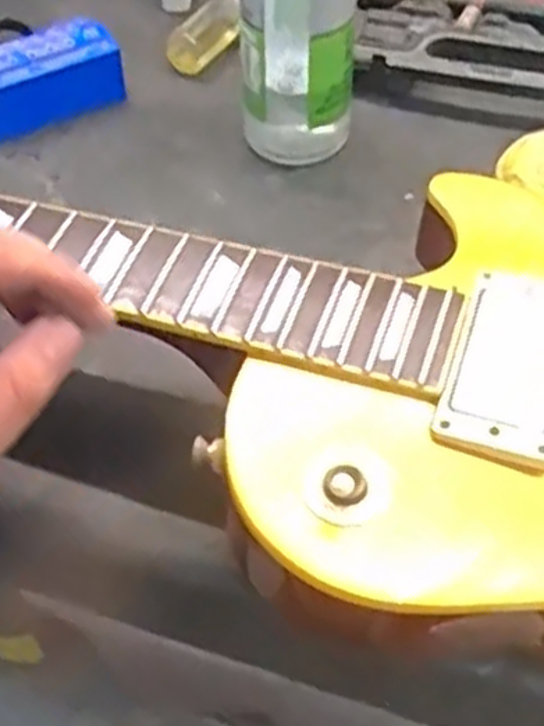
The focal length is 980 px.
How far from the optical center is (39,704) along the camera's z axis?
1102 mm

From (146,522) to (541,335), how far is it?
0.186m

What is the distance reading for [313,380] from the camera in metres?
0.396

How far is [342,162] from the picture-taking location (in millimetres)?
602

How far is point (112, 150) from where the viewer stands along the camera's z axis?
23.30 inches

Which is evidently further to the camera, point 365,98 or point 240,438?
point 365,98

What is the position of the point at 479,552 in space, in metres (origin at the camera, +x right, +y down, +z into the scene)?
(0.075, 0.069, 0.355)

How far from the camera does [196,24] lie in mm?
655

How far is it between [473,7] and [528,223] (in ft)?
0.917

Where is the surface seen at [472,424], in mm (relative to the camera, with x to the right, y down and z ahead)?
(77, 24, 377)

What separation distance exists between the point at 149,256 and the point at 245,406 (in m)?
0.092

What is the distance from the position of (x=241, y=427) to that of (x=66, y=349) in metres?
0.076

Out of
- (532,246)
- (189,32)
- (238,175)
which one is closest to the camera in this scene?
(532,246)

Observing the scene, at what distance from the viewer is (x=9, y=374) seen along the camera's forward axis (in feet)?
1.114

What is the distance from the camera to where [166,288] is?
421 mm

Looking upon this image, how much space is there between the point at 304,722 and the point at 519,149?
0.468 metres

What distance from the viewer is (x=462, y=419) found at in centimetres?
37.8

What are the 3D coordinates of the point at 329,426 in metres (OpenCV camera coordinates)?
(0.022, 0.025, 0.383)

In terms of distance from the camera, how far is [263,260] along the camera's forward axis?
1.410ft

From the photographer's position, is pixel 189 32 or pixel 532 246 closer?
pixel 532 246

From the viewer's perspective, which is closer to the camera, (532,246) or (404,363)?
(404,363)

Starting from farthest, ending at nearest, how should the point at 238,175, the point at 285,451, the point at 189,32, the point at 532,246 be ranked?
the point at 189,32, the point at 238,175, the point at 532,246, the point at 285,451

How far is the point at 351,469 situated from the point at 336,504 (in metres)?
0.014
